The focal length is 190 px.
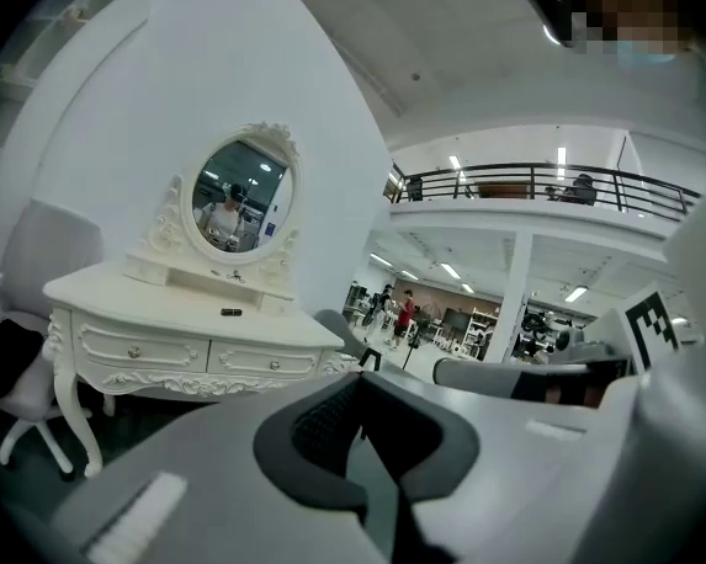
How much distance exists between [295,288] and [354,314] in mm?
3342

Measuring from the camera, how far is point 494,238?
8.503ft

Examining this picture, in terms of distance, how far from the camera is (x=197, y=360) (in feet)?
1.395

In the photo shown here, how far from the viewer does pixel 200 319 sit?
0.457 meters

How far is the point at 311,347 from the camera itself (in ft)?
2.168

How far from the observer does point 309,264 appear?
107.0 cm

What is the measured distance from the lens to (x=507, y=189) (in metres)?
2.400

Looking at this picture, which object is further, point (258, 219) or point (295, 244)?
point (295, 244)

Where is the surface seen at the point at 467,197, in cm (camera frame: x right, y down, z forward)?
(206.9, -154.7, 286.7)

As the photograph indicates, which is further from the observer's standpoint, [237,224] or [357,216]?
[357,216]

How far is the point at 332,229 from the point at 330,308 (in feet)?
1.693

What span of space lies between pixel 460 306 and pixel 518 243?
109.33 inches

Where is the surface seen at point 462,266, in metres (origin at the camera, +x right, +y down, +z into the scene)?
(2.657, -0.380, 4.081)

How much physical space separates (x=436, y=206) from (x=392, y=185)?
47.64 inches

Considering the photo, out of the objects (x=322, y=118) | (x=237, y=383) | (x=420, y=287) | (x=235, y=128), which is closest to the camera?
(x=237, y=383)

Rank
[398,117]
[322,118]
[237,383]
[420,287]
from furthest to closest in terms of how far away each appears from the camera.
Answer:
[420,287]
[398,117]
[322,118]
[237,383]

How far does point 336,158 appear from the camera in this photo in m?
1.013

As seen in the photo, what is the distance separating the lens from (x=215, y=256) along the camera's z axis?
0.701 meters

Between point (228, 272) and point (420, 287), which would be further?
point (420, 287)

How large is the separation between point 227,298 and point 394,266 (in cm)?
411.9

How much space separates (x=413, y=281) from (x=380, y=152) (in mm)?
3998

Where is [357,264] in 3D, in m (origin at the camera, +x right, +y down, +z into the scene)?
(0.034, -0.128, 1.319)

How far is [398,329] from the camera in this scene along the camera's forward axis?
157.14 inches
